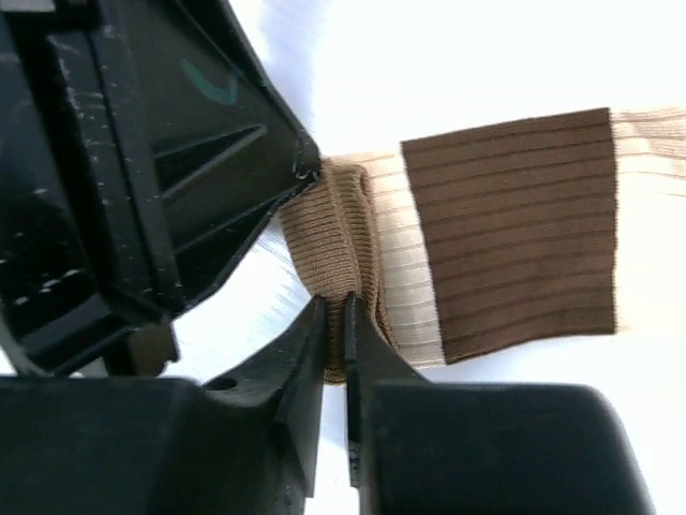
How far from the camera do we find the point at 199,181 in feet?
0.283

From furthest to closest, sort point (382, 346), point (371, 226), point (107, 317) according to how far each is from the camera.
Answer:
point (371, 226) → point (382, 346) → point (107, 317)

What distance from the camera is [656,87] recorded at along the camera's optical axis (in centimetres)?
13.9

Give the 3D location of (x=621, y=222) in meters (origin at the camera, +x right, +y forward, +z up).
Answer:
(0.092, 0.142, 0.011)

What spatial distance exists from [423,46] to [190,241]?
0.342 feet

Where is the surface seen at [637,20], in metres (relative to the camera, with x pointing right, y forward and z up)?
(0.094, 0.137, 0.077)

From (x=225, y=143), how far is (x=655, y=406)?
0.172 metres

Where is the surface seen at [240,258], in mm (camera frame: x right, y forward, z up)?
(-26, 99, -1)

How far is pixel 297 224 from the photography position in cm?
14.0

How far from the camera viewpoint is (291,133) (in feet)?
0.381

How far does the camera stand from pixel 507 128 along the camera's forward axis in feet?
0.471

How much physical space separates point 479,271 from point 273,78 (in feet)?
0.322

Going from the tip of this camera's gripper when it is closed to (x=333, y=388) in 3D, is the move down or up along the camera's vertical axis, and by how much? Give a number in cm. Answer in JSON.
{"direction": "down", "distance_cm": 3.2}

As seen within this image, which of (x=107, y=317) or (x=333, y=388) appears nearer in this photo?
(x=107, y=317)

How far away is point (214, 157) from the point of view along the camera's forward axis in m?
0.089

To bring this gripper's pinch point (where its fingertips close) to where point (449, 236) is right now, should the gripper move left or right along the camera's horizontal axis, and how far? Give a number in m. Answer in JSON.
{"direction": "right", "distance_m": 0.039}

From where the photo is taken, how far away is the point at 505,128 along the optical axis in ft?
0.471

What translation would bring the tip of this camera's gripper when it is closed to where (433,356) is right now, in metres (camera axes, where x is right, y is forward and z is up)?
(0.035, 0.002, -0.018)

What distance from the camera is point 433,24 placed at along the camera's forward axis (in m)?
0.141

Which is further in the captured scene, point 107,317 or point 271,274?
point 271,274

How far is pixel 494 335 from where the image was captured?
148 millimetres

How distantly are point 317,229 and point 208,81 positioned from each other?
0.063 m

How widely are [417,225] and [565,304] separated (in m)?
0.058

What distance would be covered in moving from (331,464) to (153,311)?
0.129 meters

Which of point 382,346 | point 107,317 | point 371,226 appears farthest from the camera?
point 371,226

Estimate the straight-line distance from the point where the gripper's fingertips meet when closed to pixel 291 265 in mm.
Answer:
23

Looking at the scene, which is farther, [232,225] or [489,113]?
[489,113]
